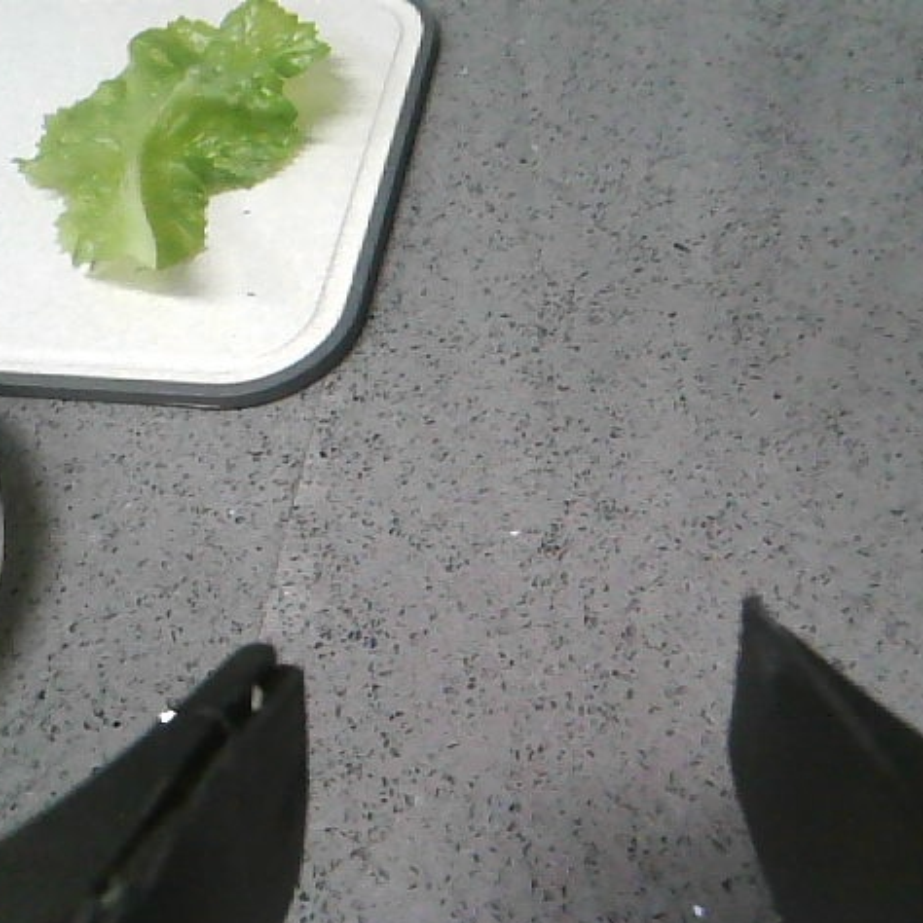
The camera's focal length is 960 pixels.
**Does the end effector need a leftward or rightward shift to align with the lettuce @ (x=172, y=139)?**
left

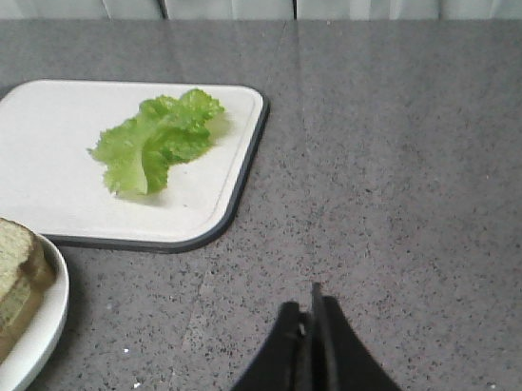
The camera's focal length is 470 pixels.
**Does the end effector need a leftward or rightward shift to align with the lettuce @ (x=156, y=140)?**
left

